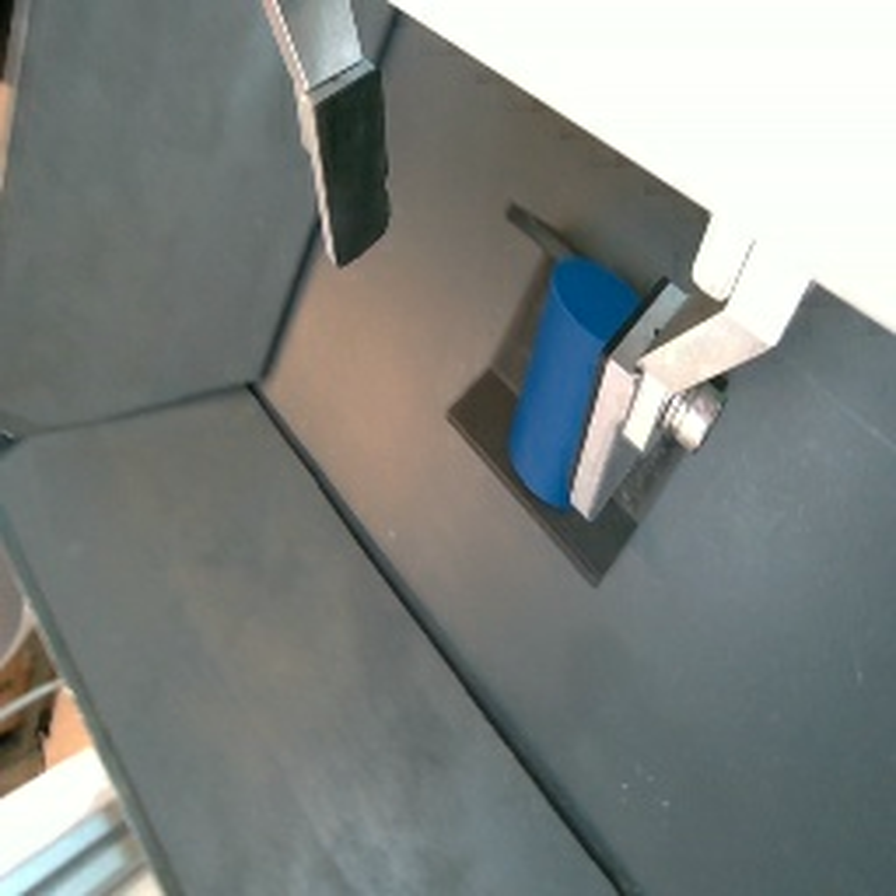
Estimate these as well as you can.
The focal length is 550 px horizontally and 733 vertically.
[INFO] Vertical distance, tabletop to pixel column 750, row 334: 22.9 centimetres.
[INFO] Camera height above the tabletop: 33.5 centimetres.
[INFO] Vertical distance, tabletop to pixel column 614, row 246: 0.0 centimetres.
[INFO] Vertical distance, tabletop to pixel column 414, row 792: 5.3 centimetres.
